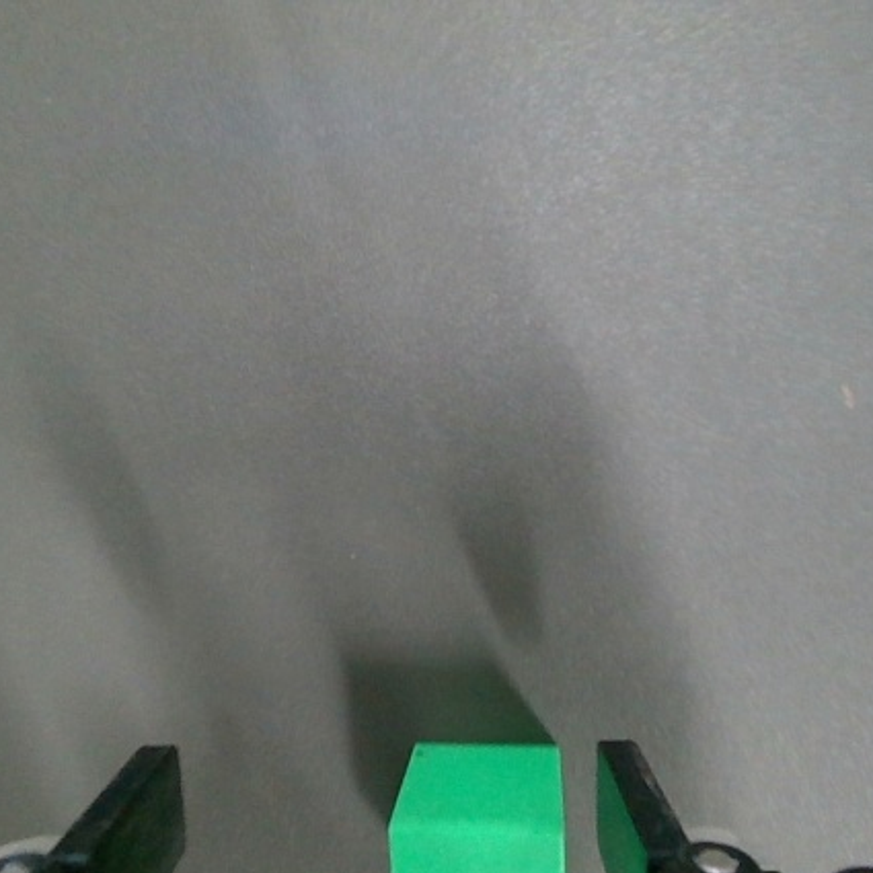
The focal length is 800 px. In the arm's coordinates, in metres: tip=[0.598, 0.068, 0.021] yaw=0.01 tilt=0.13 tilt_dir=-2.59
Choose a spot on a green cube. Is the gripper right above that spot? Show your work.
Green cube: pixel (479, 859)
Where the gripper would land: (391, 802)
Gap right in the picture ≈ 0.018 m
Gap up in the picture ≈ -0.006 m
Picture right, in the arm's axes = (cos(yaw), sin(yaw)) = (cos(0.01), sin(0.01)) = (1.000, 0.010)
Picture up, in the arm's axes = (-sin(yaw), cos(yaw)) = (-0.010, 1.000)
Move = gap right × picture right + gap up × picture up = 0.018 × (1.000, 0.010) + (-0.006) × (-0.010, 1.000) = (0.018, -0.006) m
Target = tip + move = (0.598, 0.068) + (0.018, -0.006) = (0.616, 0.062) m
Length of the move = √(0.018² + (-0.006)²) = 0.019 m
Lined up (within 0.02 m)? 0.019 < 0.02, so yes
